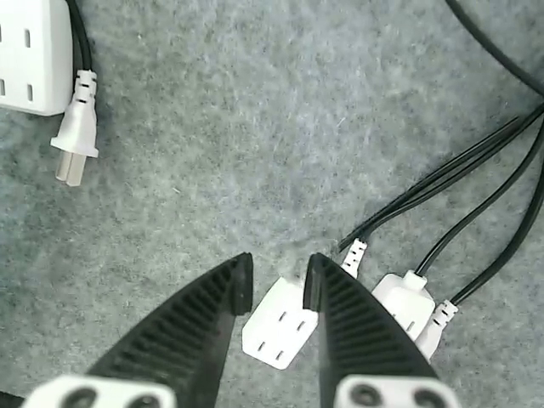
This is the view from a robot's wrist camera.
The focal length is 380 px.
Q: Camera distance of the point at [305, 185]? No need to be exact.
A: ~20 cm.
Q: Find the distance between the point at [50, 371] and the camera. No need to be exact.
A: ~25 cm.
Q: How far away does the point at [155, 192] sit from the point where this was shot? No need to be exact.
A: ~20 cm.
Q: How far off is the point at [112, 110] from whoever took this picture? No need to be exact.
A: ~19 cm.
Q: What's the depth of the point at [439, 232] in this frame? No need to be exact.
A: ~21 cm.
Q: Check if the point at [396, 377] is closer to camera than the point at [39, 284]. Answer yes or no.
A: Yes.
